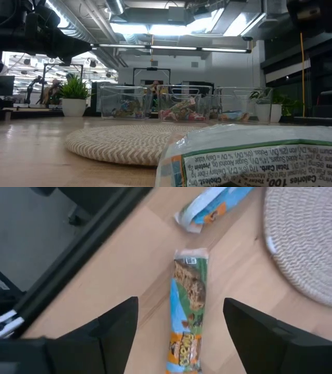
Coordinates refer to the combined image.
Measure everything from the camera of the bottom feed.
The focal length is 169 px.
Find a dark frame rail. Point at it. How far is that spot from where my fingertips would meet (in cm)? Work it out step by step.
Where the fingertips would meet: at (182, 309), depth: about 10.9 cm
Dark frame rail: at (78, 254), depth: about 18.9 cm
Forward = object depth - fingertip depth = 18.9 - 10.9 = 8.0 cm
Right of the fingertips: about -11.0 cm
Down from the fingertips: about -4.7 cm
Total distance = sqrt(forward^2 + right^2 + down^2) = sqrt(8.0^2 + (-11.0)^2 + (-4.7)^2) = 14.4 cm
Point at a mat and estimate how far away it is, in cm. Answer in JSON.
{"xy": [301, 244], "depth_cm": 17.7}
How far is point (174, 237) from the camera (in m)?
0.190
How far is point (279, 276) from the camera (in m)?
0.184
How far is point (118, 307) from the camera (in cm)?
8.9
